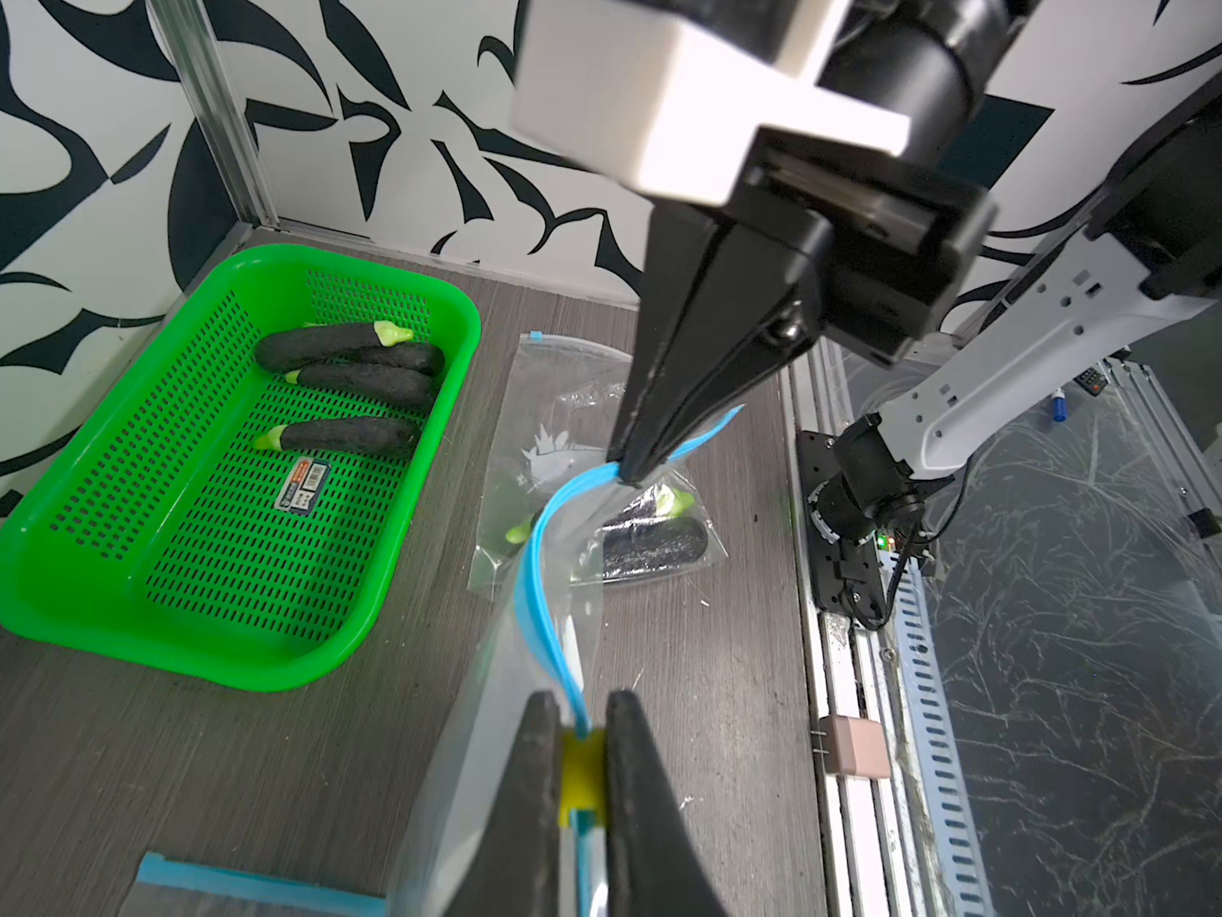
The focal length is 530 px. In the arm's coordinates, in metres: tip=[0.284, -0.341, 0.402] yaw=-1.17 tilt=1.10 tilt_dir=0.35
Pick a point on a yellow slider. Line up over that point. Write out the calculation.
Yellow slider: pixel (583, 770)
Where the gripper would land: (574, 725)
Error right in the picture ≈ 0.000 m
Error up in the picture ≈ -0.008 m
Picture right, in the arm's axes = (cos(yaw), sin(yaw)) = (cos(-1.17), sin(-1.17)) = (0.390, -0.921)
Picture up, in the arm's axes = (-sin(yaw), cos(yaw)) = (0.921, 0.390)
Move = error right × picture right + error up × picture up = 0.000 × (0.390, -0.921) + (-0.008) × (0.921, 0.390) = (-0.007, -0.003) m
Target = tip + move = (0.284, -0.341) + (-0.007, -0.003) = (0.277, -0.344) m
Length of the move = √((-0.007)² + (-0.003)²) = 0.008 m
Lined up to begin with (within 0.02 m)? 0.008 < 0.02, so yes
